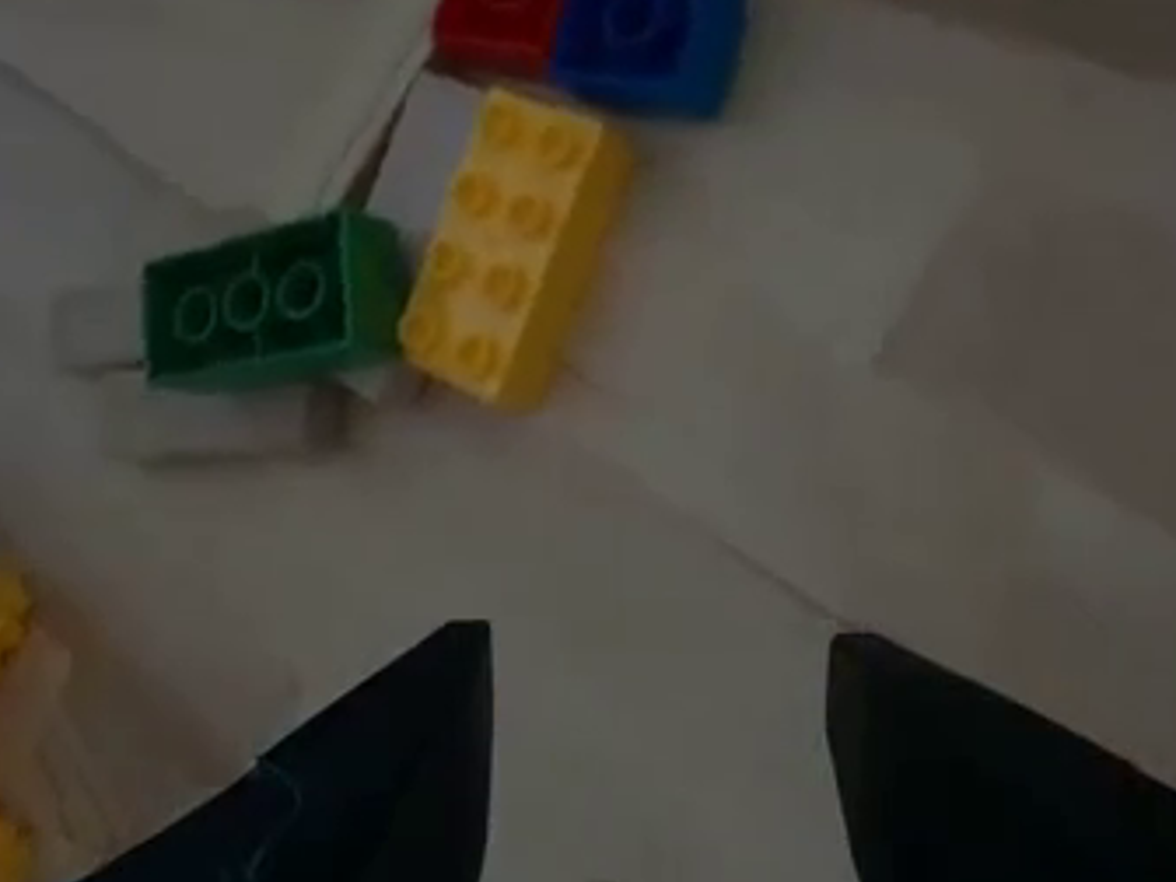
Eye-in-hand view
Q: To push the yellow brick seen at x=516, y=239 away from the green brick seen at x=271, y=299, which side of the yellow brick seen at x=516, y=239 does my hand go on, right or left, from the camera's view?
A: Left
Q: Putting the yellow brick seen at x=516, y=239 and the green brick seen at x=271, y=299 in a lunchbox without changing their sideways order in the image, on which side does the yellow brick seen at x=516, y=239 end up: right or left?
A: Right
